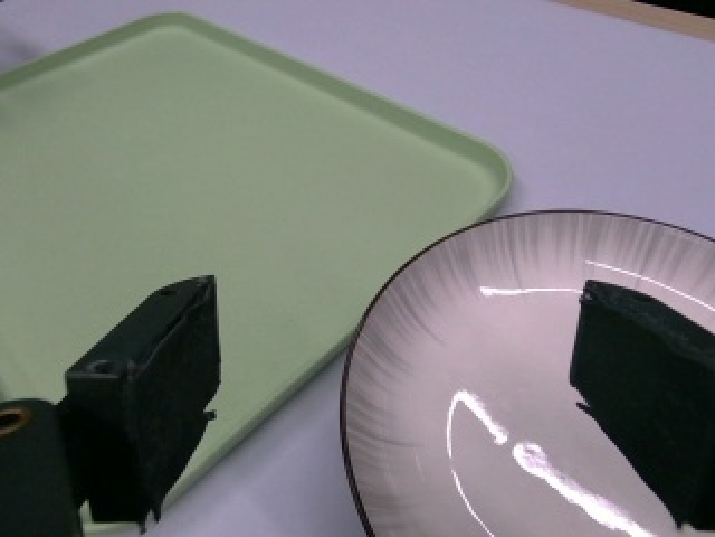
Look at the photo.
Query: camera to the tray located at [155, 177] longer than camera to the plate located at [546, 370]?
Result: yes
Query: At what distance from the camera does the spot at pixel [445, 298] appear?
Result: 20.7 cm
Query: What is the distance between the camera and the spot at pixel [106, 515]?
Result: 6.7 cm
